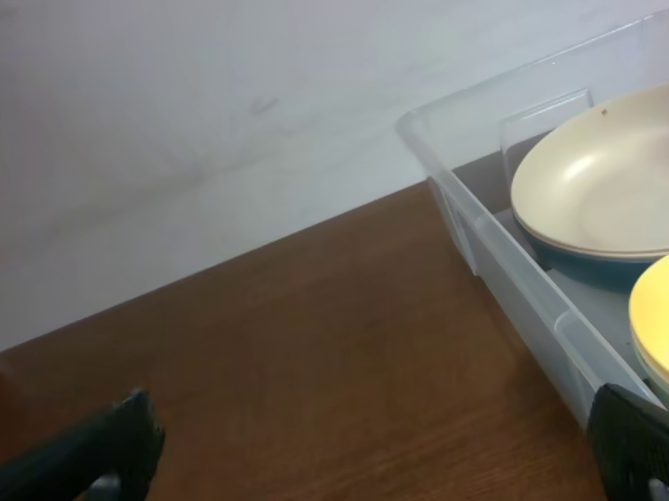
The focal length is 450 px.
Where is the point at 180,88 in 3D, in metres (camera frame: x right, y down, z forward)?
(-0.182, -0.193, 0.558)

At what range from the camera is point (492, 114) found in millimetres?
411

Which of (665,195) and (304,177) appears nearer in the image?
(665,195)

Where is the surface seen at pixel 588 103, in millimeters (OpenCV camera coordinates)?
(240, -139, 404)

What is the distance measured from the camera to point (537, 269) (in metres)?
0.166

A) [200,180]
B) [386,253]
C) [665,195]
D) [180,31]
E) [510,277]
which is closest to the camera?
[510,277]

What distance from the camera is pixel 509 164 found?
429 mm

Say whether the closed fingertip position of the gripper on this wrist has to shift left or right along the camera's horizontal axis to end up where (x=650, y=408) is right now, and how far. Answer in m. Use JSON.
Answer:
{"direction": "right", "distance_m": 0.047}

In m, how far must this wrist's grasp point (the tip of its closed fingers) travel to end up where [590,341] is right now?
0.080

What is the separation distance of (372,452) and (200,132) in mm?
445

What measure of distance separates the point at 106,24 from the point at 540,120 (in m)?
0.479

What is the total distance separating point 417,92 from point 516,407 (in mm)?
421

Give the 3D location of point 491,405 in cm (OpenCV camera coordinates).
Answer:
(10.1, 10.0, 28.3)

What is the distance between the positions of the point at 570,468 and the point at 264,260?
45.3 centimetres

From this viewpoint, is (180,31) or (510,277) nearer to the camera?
(510,277)

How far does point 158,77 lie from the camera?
552mm

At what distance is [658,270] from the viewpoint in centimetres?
22.3

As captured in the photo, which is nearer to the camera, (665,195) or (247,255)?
(665,195)

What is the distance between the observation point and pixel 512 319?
13.06 inches

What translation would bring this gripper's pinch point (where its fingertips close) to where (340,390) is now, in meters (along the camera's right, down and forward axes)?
(-0.003, 0.075, 0.257)

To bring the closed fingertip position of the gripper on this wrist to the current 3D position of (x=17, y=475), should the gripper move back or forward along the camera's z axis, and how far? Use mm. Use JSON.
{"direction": "back", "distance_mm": 29}

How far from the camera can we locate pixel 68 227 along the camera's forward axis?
631mm

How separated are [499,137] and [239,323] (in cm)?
33.0

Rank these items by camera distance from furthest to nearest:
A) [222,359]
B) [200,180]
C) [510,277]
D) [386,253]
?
[200,180] > [386,253] > [222,359] > [510,277]

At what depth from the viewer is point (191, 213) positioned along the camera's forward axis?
0.630m

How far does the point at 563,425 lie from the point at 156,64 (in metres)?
0.550

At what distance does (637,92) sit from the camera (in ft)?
1.214
